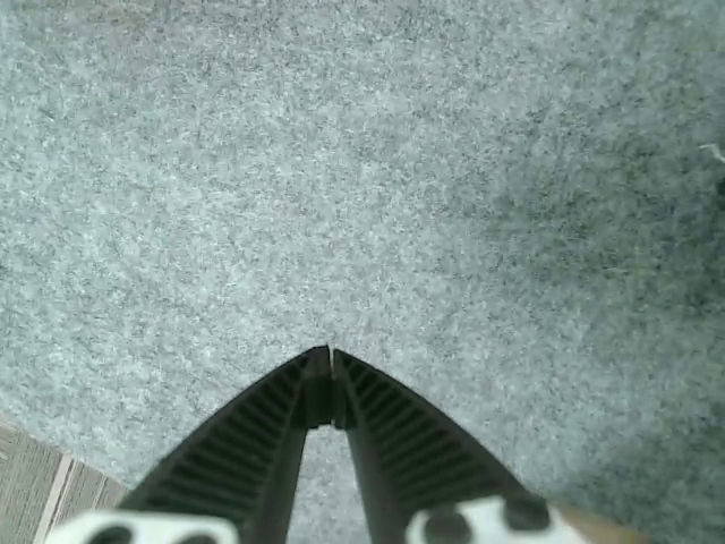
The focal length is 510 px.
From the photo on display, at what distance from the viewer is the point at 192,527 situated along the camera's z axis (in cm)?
7.5

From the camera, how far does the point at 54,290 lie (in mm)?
255

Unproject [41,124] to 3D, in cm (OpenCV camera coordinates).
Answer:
(-15.3, -7.1, 24.5)

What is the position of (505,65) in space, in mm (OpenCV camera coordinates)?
(60, -85, 210)

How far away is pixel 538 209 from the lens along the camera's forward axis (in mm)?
214

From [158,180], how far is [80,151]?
4.1 cm

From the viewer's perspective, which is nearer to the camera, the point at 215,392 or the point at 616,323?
the point at 616,323

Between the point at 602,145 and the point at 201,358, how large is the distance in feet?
0.661

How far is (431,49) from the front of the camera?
214 mm

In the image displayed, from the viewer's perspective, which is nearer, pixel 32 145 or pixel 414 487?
pixel 414 487

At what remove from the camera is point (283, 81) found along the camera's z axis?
22.5cm

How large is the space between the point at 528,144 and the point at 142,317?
0.638 ft

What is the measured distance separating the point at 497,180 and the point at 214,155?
127 millimetres

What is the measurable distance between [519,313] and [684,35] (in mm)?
126

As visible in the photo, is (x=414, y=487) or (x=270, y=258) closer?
(x=414, y=487)

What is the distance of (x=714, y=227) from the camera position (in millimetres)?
205

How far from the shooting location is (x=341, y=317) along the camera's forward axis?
0.233 metres

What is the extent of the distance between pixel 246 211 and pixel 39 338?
128mm

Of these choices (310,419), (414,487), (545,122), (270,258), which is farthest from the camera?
(270,258)

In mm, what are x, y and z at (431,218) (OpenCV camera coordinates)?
(31, -24, 222)

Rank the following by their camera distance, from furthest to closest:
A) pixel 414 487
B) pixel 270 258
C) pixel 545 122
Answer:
pixel 270 258 > pixel 545 122 > pixel 414 487

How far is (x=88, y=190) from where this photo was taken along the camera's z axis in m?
0.246

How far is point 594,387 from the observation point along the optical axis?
219 millimetres
